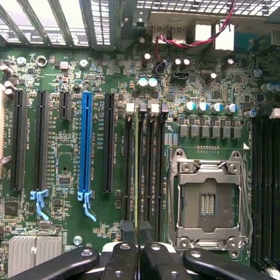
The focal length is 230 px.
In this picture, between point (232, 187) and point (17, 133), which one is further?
point (232, 187)

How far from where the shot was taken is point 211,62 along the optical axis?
0.232 metres

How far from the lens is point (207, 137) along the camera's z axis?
0.227 m

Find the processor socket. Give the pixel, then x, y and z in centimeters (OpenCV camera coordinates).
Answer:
[209, 201], at (6.6, 5.9, 22.2)

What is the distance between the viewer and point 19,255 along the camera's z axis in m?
0.193

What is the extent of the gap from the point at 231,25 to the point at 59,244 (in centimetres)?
24.6

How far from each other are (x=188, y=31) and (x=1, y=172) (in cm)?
21.5

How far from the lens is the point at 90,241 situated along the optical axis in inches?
8.23

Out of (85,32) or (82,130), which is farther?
(82,130)

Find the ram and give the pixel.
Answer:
(136, 169)

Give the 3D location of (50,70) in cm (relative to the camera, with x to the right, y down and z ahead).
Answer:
(-8.4, -6.6, 21.2)

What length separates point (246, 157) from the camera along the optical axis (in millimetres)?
231

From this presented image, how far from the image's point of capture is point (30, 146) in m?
0.207

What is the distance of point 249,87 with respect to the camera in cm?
23.5

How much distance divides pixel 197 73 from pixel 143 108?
0.233ft

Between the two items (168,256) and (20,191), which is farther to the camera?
(20,191)

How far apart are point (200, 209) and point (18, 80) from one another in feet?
0.691

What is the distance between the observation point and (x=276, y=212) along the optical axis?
0.745 ft

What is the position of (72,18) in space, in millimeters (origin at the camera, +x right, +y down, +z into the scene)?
(-52, -92, 171)
